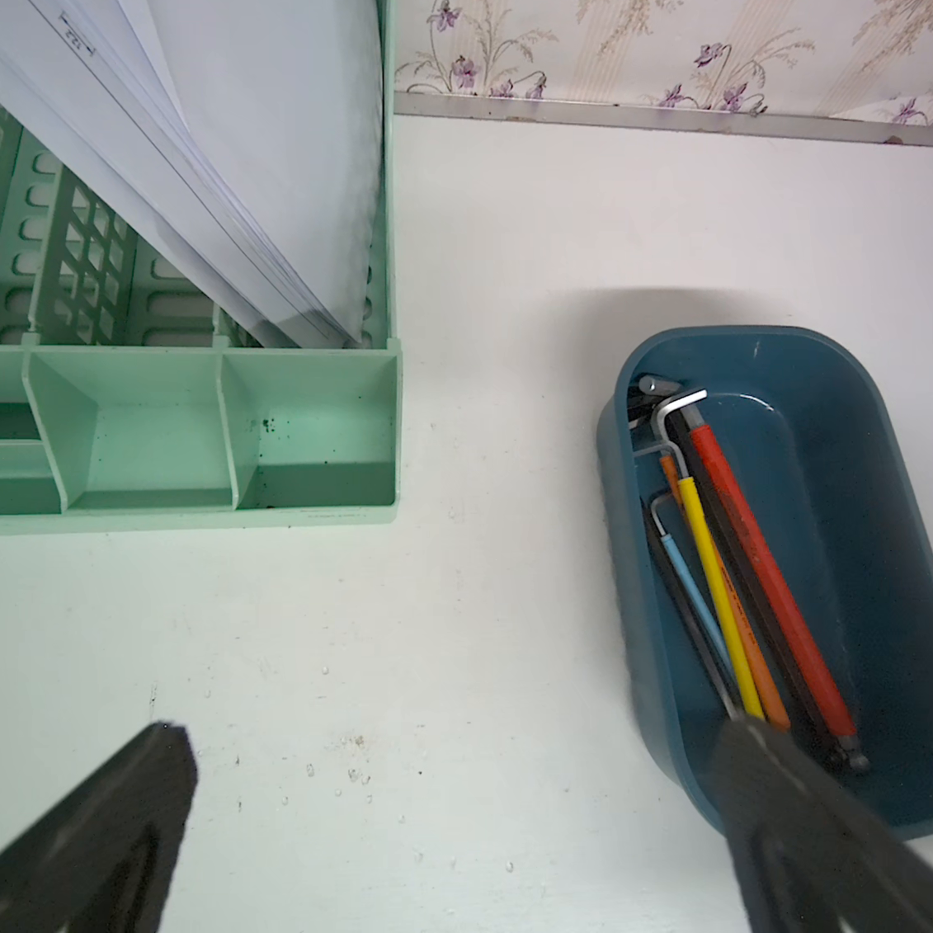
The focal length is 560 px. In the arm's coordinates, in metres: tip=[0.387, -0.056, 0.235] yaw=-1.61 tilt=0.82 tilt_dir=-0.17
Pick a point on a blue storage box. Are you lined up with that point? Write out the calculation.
Blue storage box: pixel (793, 408)
Where the gripper would land, going straight down: (401, 673)
Offset right in the picture ~ 0.257 m
Offset up in the picture ~ 0.152 m
Picture right, in the arm's axes = (cos(yaw), sin(yaw)) = (cos(-1.61), sin(-1.61)) = (-0.039, -0.999)
Picture up, in the arm's axes = (-sin(yaw), cos(yaw)) = (0.999, -0.039)
Move = offset right * picture right + offset up * picture up = 0.257 * (-0.039, -0.999) + 0.152 * (0.999, -0.039) = (0.142, -0.263) m
Goal = tip + move = (0.387, -0.056) + (0.142, -0.263) = (0.529, -0.319) m
Distance to move = sqrt(0.142**2 + (-0.263)**2) = 0.299 m
Lined up (within 0.02 m)? 0.299 >= 0.02, so no
